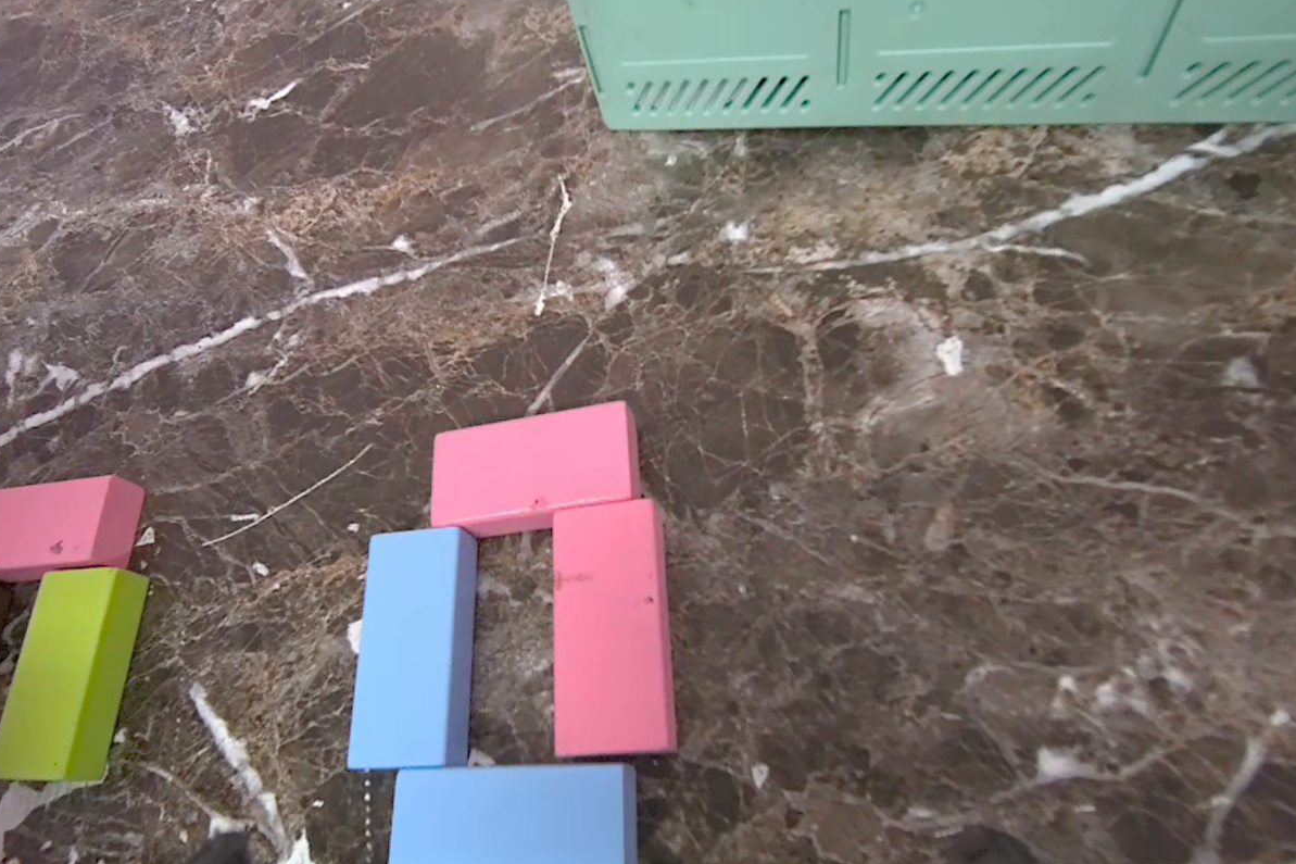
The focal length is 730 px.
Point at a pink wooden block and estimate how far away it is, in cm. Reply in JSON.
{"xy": [71, 523], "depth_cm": 24.8}
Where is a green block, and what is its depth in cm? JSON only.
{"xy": [85, 613], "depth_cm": 23.4}
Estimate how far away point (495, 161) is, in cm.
28.0
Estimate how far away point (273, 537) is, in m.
0.244
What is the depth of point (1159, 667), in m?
0.169
